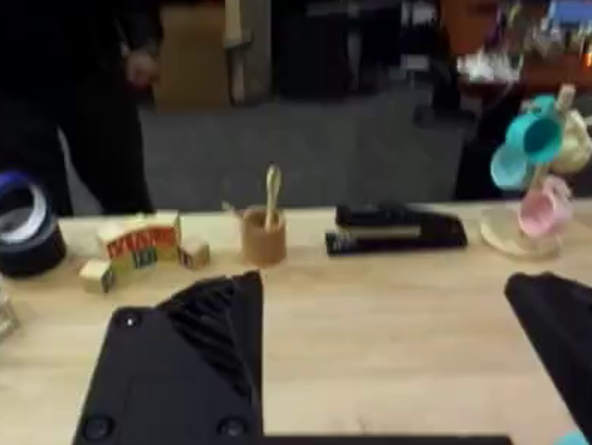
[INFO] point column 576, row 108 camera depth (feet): 10.4
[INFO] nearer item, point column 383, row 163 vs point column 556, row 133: point column 556, row 133
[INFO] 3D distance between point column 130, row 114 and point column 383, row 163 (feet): 5.1
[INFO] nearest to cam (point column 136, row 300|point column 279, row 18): point column 136, row 300
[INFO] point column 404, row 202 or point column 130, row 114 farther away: point column 404, row 202
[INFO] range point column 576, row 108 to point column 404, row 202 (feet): 4.7
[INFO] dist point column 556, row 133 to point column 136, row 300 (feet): 1.7
